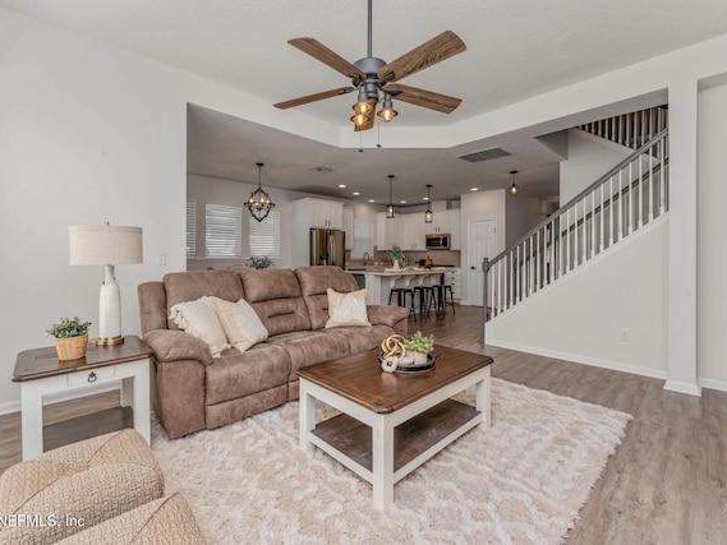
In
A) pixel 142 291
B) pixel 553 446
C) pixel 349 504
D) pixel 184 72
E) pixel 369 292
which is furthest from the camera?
pixel 369 292

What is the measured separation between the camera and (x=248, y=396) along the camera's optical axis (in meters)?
2.51

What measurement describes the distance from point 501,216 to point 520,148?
311 cm

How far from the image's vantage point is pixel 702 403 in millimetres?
2989

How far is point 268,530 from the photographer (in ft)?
4.99

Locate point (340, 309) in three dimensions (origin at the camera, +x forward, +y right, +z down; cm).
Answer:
(370, -25, 38)

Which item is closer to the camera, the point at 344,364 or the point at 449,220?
the point at 344,364

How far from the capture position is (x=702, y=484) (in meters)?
1.91

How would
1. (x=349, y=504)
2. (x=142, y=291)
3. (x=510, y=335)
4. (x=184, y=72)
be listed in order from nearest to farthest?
(x=349, y=504) < (x=142, y=291) < (x=184, y=72) < (x=510, y=335)

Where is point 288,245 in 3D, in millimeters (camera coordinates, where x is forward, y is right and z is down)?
(8055, -1728, -610)

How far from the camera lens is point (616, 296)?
387cm

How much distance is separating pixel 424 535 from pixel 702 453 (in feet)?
6.29

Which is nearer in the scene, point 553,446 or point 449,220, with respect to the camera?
point 553,446

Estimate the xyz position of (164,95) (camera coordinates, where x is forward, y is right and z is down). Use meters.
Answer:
(3.33, -1.90, -1.69)

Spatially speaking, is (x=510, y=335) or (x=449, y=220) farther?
(x=449, y=220)

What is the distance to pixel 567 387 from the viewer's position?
10.9ft

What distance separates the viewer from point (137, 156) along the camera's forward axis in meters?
3.17

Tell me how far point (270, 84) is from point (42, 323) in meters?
3.01

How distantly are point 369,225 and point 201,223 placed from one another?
4.67 meters

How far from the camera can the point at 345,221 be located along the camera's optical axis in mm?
8943

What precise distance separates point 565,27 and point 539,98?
129 centimetres

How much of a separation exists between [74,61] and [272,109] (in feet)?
6.06

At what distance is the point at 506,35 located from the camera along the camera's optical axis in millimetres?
2935
